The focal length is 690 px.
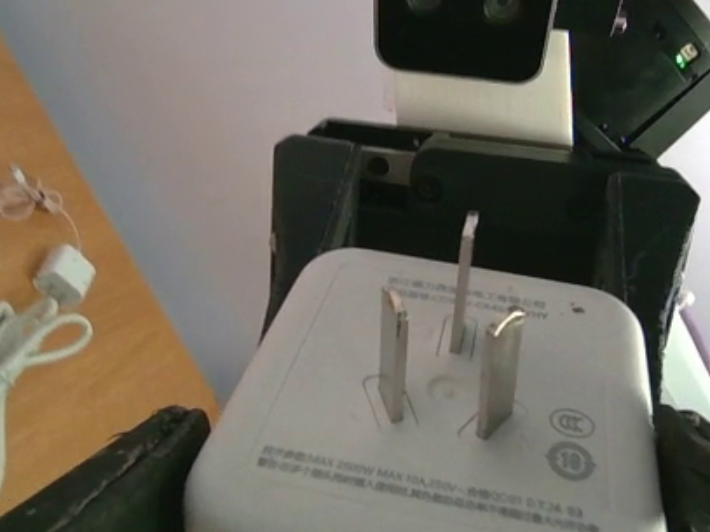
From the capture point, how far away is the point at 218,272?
0.835 m

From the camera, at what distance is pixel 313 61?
765 mm

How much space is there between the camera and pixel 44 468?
55.3 cm

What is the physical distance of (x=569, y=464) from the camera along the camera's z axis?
0.265ft

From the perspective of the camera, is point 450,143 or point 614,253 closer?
point 614,253

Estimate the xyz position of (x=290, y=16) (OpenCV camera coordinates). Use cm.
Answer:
(-7.3, -28.2, 75.9)

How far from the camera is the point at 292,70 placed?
77.1 centimetres

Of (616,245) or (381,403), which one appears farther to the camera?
(616,245)

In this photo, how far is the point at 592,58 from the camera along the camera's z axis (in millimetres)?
187

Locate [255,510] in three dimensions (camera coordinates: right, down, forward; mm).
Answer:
(-11, 26, 78)

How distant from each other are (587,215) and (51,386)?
1.785 ft

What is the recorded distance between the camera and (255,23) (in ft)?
2.518

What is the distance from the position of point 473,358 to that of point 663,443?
27mm

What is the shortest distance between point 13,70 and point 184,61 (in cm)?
17.6

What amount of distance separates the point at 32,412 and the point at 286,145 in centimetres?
48.5

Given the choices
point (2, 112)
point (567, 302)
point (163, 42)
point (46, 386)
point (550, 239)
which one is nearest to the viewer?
point (567, 302)

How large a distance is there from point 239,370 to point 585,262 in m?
0.732

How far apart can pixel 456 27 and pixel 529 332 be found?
0.083 meters

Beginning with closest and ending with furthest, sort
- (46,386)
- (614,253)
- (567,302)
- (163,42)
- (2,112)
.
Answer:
(567,302) → (614,253) → (46,386) → (2,112) → (163,42)

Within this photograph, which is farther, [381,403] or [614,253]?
[614,253]

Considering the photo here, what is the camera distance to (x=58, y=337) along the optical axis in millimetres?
608

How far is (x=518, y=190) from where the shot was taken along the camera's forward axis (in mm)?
163

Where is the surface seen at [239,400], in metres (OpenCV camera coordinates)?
(-0.014, 0.017, 0.090)
